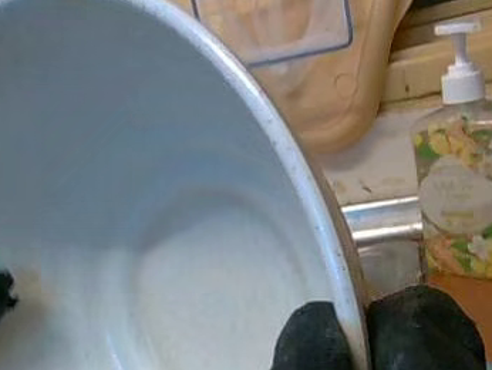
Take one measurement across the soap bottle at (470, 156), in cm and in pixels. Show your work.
True size ~ 18.0 cm
Opposite edges: (464, 21), (477, 277)
Size in pixels = sqrt((477 - 464)**2 + (277 - 21)**2) = 256 px
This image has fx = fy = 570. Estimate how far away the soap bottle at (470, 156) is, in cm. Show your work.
Depth = focal length * true size / size in pixels = 570 * 18.0 / 256 = 40.1 cm
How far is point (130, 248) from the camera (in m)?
0.19
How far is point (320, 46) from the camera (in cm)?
47.1
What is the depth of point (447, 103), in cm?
40.9
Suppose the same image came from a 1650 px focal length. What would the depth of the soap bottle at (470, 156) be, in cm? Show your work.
Depth = focal length * true size / size in pixels = 1650 * 18.0 / 256 = 116.0 cm
